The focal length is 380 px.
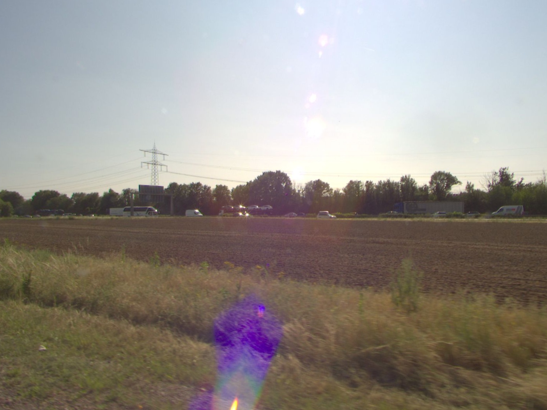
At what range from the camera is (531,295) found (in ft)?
27.8

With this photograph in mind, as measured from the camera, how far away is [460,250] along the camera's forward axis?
60.9ft

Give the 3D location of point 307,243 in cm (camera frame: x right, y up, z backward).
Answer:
(193, -212, -2172)

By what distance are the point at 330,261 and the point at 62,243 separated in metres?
15.0

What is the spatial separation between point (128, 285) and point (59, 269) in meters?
1.91

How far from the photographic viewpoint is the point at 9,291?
7.70m

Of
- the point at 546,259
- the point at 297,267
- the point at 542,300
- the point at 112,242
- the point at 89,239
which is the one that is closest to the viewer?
the point at 542,300

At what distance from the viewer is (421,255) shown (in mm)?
16259

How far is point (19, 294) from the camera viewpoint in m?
7.60

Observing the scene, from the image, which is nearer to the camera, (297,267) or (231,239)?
(297,267)

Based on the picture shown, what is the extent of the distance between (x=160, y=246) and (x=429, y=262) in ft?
40.5

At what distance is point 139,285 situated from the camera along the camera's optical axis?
21.8 feet

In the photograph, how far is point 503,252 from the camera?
1805cm

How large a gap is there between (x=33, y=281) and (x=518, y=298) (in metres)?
10.1

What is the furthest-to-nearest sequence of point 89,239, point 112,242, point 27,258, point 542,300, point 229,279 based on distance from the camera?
point 89,239, point 112,242, point 27,258, point 542,300, point 229,279

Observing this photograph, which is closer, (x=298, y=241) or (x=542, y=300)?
(x=542, y=300)

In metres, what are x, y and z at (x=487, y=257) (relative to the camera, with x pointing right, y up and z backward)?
(8.73, -2.08, -15.48)

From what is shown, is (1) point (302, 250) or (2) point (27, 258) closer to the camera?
(2) point (27, 258)

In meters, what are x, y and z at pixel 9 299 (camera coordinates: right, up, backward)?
(-4.78, -1.64, -6.93)

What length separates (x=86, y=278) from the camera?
795 centimetres

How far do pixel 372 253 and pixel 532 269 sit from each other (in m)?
5.80

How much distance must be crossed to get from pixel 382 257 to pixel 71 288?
1148 centimetres

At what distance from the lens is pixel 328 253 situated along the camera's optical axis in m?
16.3
